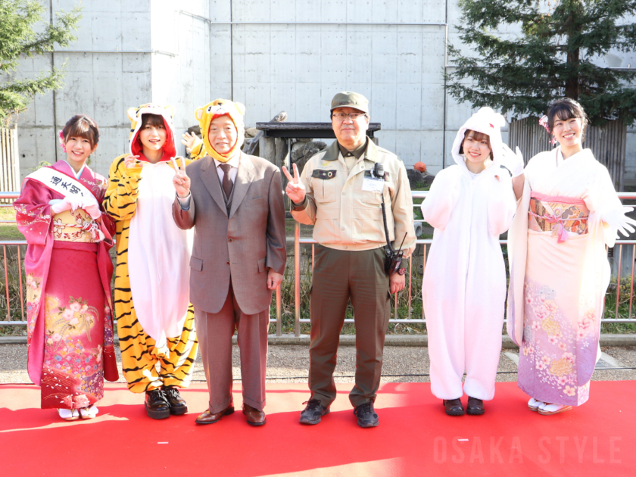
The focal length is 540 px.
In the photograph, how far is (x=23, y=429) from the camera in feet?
9.86

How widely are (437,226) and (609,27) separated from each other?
7185 millimetres

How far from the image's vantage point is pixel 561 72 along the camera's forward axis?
29.3 feet

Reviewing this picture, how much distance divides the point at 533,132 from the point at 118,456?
386 inches

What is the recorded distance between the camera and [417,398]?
345 centimetres

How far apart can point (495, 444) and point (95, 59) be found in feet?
37.8

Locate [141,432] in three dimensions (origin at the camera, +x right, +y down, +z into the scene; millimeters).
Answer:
(-965, 1060, 2971)

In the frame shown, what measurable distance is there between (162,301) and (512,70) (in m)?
8.08

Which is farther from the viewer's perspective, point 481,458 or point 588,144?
point 588,144

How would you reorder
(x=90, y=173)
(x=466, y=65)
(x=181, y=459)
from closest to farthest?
(x=181, y=459) → (x=90, y=173) → (x=466, y=65)

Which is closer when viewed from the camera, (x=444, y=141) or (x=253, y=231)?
(x=253, y=231)

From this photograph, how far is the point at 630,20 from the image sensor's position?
39.4 ft

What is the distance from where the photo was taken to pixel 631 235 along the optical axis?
8.86 meters

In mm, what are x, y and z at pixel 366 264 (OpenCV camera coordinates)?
(263, 143, 2977)

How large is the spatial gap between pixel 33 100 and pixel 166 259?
414 inches

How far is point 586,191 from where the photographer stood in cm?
305

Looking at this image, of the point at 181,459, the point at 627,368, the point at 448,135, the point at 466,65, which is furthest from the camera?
the point at 448,135

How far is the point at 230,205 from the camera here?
9.66 feet

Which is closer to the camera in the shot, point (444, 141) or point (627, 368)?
point (627, 368)

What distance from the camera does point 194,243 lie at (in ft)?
9.91

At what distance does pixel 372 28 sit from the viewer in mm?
13117

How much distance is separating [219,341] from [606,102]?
819 centimetres

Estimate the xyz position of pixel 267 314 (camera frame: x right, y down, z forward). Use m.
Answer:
(-0.29, 0.43, 3.11)
